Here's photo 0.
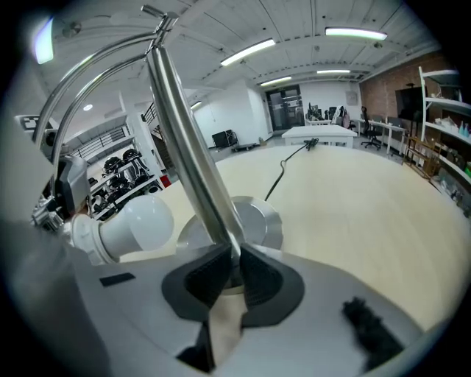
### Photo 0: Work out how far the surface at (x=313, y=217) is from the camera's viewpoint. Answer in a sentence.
From where the picture was taken, the surface at (x=313, y=217) is about 6.1 inches away.

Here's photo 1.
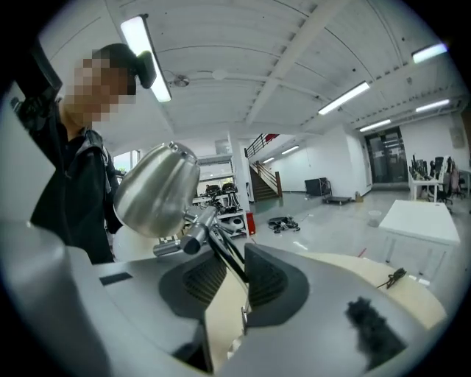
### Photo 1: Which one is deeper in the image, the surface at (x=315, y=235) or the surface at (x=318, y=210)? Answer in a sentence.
Of the two, the surface at (x=318, y=210) and the surface at (x=315, y=235), the farther is the surface at (x=318, y=210).

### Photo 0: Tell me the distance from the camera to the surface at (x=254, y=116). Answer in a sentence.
The surface at (x=254, y=116) has a depth from the camera of 156.2 inches.

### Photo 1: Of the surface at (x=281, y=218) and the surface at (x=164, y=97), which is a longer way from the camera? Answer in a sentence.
Ranking the surface at (x=281, y=218) and the surface at (x=164, y=97) by depth, the farther comes out as the surface at (x=281, y=218).

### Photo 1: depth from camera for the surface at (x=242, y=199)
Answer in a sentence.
Measured from the camera, the surface at (x=242, y=199) is 98.5 inches away.

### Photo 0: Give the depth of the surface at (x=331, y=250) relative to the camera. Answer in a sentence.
The photo places the surface at (x=331, y=250) at a depth of 4.1 inches.

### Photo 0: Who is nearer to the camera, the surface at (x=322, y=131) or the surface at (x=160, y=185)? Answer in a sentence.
Of the surface at (x=322, y=131) and the surface at (x=160, y=185), the lower depth value goes to the surface at (x=322, y=131).

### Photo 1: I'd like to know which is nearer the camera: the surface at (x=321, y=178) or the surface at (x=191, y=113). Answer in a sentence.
Of the surface at (x=191, y=113) and the surface at (x=321, y=178), the one nearer the lens is the surface at (x=191, y=113).

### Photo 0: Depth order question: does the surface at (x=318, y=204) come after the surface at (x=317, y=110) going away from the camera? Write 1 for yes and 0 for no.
0

